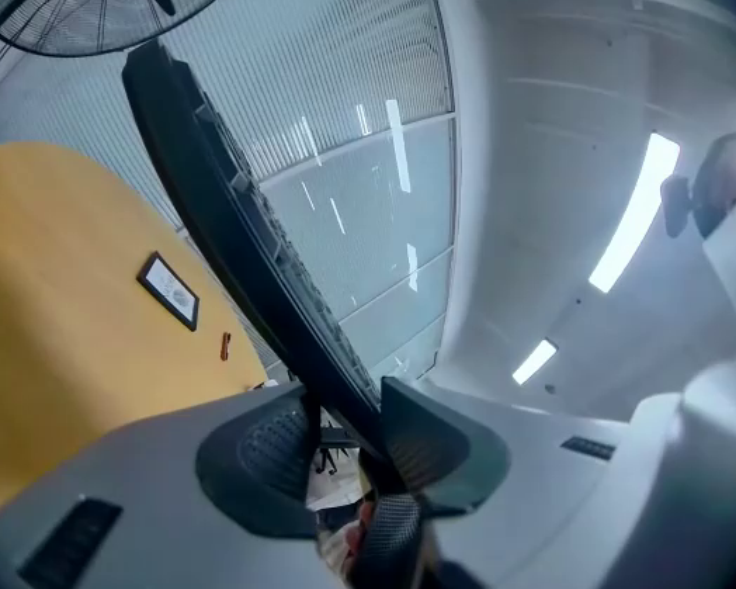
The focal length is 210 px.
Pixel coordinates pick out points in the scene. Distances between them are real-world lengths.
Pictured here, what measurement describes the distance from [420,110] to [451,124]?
279mm

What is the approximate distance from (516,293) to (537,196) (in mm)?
1190

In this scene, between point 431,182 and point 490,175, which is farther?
point 490,175

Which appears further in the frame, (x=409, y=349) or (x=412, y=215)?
(x=409, y=349)

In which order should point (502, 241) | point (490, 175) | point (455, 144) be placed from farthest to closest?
1. point (502, 241)
2. point (490, 175)
3. point (455, 144)

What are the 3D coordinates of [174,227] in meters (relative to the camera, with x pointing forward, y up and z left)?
(0.607, 0.253, 0.744)

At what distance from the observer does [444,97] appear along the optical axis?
88.1 centimetres

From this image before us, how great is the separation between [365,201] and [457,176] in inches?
28.85

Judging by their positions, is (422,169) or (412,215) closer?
(422,169)

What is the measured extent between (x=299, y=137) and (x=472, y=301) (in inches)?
118.07

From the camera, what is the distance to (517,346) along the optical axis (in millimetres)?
2735

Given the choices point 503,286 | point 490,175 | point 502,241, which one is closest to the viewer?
point 490,175

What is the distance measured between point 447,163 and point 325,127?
2.782ft

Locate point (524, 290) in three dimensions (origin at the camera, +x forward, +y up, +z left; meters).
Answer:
(2.208, 0.026, -1.827)

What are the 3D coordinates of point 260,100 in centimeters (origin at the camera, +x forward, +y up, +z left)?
(52.7, 69.6, 37.4)

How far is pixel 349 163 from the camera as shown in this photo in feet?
2.87

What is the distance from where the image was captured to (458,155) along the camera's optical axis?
3.813ft

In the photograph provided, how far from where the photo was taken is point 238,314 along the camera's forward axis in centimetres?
100.4

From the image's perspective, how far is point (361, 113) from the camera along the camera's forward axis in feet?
2.46

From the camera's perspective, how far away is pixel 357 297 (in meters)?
1.47

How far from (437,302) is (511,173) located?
57.53 inches

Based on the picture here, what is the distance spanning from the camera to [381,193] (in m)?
1.07

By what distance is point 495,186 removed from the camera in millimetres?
1603
